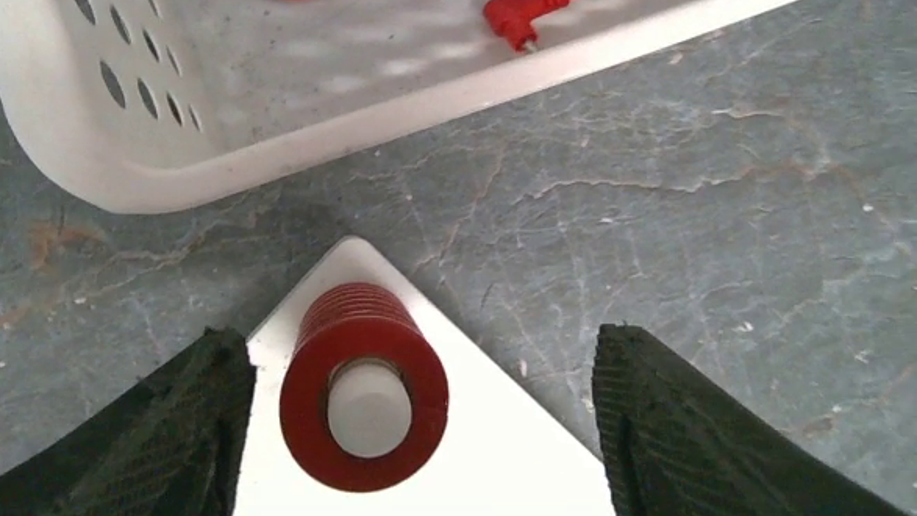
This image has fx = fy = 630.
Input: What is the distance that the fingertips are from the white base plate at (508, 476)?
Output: 8.3cm.
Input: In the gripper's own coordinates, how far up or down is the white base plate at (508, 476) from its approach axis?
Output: Down by 6.7cm.
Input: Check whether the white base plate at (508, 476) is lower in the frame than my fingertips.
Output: Yes.
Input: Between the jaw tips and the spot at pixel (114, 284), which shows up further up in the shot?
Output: The spot at pixel (114, 284).
